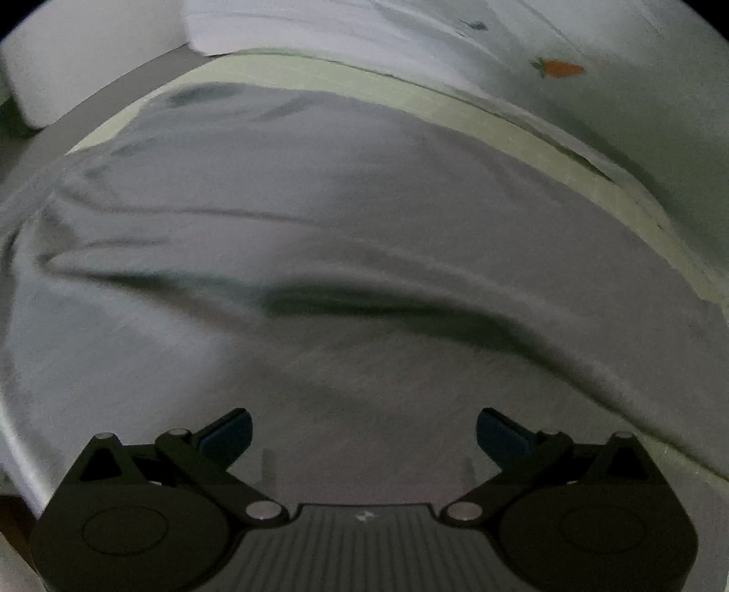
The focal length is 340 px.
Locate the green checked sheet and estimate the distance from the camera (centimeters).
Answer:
(455,114), 35.6 centimeters

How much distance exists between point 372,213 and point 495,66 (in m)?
0.324

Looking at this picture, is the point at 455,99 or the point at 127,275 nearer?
the point at 127,275

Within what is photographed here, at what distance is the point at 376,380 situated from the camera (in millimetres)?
201

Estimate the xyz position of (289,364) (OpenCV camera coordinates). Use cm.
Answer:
(-4.7, 2.4, 19.7)

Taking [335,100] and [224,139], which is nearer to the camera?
[224,139]

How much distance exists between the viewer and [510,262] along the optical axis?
0.854 ft

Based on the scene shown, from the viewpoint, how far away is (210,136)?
11.08 inches

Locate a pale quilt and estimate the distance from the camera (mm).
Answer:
(592, 114), 317 mm

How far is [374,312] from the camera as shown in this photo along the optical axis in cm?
22.1

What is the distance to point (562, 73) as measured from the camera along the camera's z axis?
294mm

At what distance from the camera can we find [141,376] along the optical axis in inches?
6.95

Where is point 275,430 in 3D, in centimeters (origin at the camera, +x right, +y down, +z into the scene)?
(-5.2, 6.0, 17.9)

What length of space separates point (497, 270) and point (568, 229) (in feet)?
0.387

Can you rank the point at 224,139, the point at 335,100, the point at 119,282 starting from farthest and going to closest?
the point at 335,100 > the point at 224,139 > the point at 119,282

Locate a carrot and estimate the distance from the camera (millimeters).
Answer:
[556, 68], 293 millimeters

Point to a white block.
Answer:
[68, 54]

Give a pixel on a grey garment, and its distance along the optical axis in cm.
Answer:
(364, 204), 26.3 cm

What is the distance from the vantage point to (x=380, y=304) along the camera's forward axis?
221mm

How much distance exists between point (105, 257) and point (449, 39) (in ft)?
1.602

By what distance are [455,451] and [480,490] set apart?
0.133 meters

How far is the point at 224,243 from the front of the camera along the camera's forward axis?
22.4 cm
